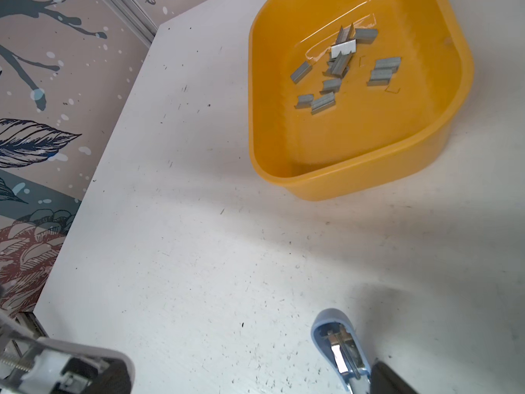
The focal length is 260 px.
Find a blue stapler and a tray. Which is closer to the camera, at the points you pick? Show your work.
Blue stapler: at (339, 344), depth ~ 17.7 cm
Tray: at (352, 179), depth ~ 20.3 cm
Comparison: 17.7 < 20.3
Closer: blue stapler
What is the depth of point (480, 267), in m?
0.177
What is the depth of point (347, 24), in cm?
30.3
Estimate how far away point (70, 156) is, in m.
0.621
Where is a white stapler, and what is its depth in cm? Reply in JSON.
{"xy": [0, 348], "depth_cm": 7.9}
